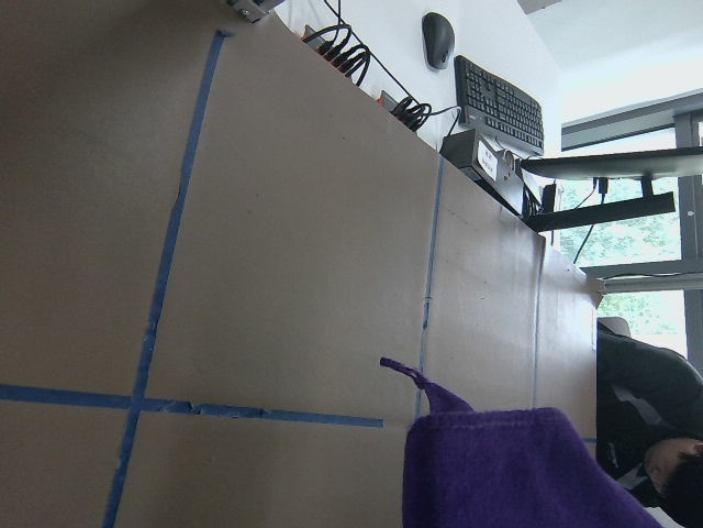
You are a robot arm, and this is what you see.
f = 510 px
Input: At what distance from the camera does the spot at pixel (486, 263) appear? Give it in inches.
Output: I'd estimate 34.5 inches.
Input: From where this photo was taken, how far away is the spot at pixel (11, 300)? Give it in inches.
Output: 13.3 inches.
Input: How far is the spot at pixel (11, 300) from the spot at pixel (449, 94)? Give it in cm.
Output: Around 88.6 centimeters.
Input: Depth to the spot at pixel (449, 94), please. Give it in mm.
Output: Roughly 1024 millimeters from the viewpoint.
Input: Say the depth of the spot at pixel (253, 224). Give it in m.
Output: Roughly 0.497 meters from the viewpoint.
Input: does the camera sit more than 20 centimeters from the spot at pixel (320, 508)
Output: Yes.
